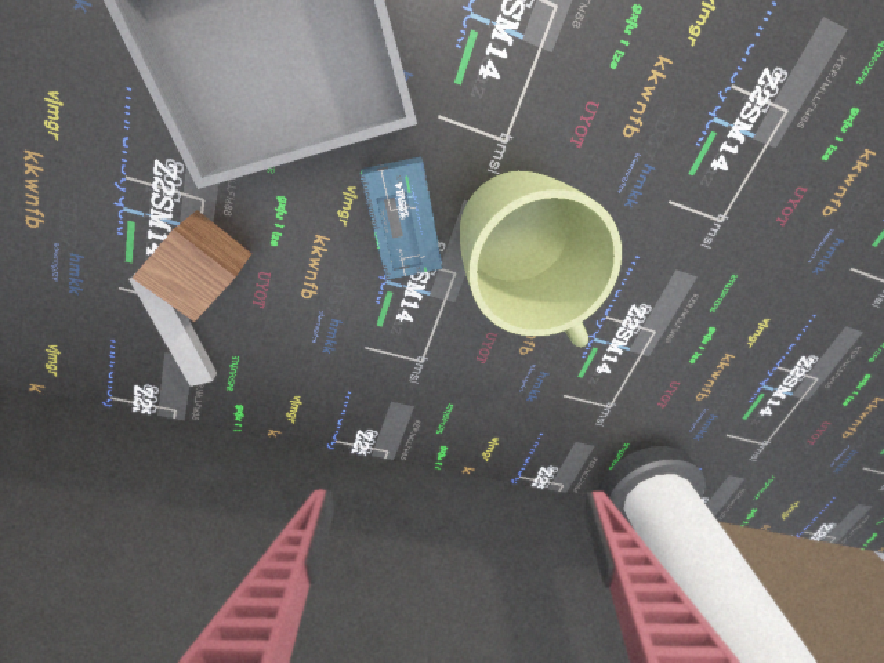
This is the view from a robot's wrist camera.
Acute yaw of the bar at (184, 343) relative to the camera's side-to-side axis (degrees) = 78
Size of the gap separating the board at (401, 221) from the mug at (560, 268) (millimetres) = 13
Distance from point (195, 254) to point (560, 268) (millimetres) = 221
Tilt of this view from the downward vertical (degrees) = 29
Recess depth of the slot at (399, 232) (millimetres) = 4
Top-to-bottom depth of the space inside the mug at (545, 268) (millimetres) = 64
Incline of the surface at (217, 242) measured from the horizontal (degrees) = 90
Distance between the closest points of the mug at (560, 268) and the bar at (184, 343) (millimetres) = 190
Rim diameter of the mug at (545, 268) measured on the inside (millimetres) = 75
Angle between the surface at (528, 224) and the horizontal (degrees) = 0
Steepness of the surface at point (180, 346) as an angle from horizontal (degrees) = 0
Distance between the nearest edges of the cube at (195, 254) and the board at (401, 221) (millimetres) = 82
